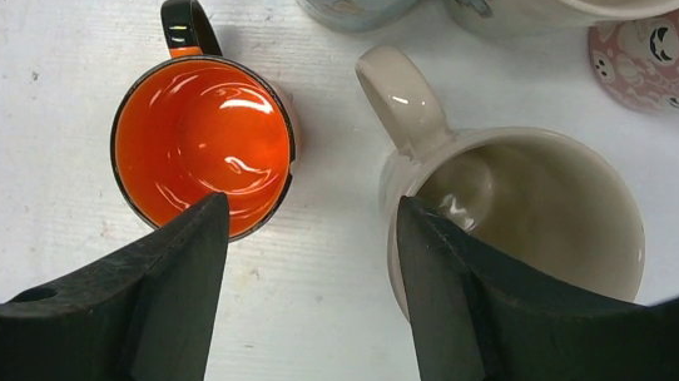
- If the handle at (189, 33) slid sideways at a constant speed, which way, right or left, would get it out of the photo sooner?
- left
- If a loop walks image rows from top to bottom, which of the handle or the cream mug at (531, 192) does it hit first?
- the handle
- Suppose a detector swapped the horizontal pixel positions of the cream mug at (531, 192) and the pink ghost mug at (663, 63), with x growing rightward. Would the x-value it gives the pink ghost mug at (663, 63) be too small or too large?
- too small
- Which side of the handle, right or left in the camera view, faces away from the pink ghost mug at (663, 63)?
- left
